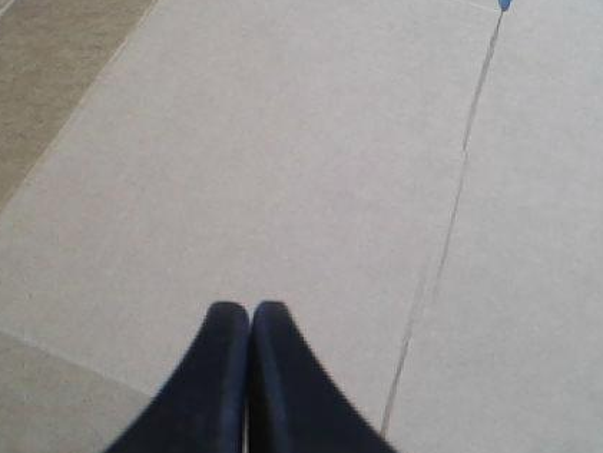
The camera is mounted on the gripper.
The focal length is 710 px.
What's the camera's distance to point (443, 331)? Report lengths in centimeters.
30.4 centimeters
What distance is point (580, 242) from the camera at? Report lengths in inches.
13.0 inches
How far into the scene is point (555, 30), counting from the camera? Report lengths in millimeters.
407 millimeters
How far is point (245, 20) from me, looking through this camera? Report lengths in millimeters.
399 millimeters
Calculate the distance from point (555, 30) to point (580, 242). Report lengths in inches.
5.5 inches
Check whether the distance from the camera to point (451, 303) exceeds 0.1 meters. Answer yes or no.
Yes
